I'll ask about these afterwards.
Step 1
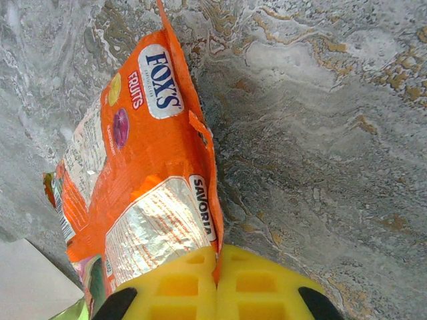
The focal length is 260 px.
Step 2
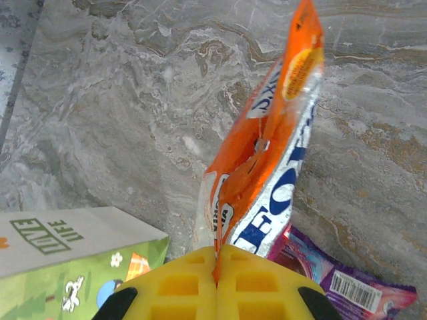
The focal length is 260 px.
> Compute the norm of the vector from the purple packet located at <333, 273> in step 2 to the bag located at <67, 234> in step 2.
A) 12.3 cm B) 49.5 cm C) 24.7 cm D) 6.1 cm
C) 24.7 cm
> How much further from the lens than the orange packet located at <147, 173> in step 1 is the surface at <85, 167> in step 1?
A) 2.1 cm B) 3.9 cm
B) 3.9 cm
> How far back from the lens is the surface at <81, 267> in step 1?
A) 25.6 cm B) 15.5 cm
B) 15.5 cm
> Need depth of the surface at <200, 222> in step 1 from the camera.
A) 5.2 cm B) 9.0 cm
B) 9.0 cm
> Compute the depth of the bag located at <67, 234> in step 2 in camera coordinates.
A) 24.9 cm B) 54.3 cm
A) 24.9 cm
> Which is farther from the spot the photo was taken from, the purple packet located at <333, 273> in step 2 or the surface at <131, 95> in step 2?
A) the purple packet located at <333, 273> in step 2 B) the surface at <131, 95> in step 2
B) the surface at <131, 95> in step 2
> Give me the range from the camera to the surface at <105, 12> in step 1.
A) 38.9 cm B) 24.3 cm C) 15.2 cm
C) 15.2 cm
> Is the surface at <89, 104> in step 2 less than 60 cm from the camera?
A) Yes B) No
A) Yes
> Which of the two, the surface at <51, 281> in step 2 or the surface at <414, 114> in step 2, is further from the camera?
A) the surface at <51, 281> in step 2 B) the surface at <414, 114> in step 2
B) the surface at <414, 114> in step 2
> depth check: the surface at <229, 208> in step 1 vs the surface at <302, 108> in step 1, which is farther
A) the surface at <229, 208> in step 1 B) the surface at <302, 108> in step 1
A) the surface at <229, 208> in step 1
